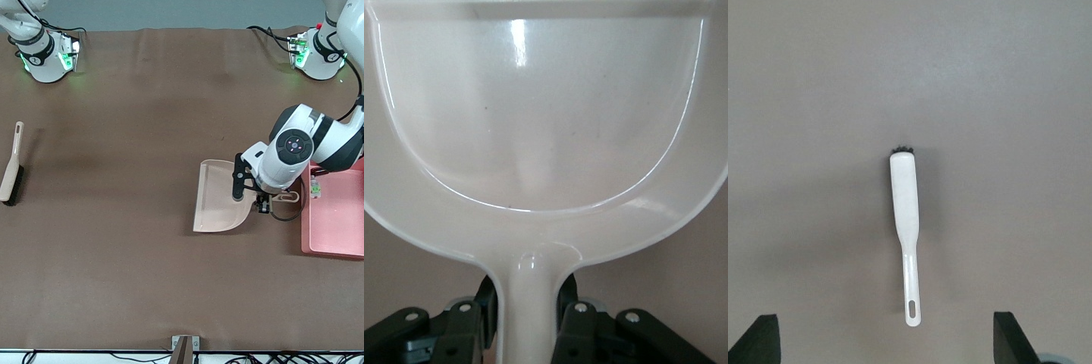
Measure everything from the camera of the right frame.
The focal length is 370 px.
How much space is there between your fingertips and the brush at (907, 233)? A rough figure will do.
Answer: approximately 436 mm
